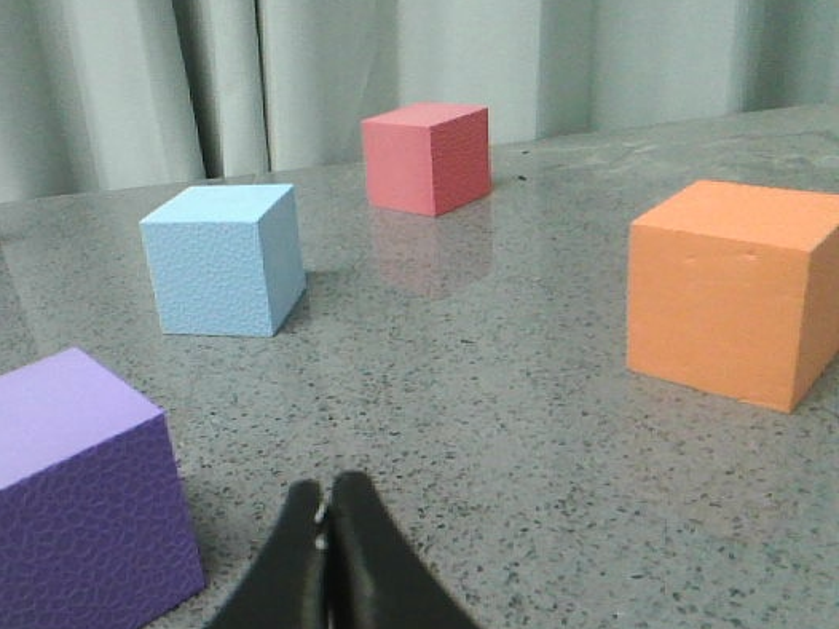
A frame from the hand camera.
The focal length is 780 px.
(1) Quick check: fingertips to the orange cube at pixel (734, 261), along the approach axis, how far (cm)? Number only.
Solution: 16.2
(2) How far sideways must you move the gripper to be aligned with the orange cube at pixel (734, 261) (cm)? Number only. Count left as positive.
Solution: -13.5
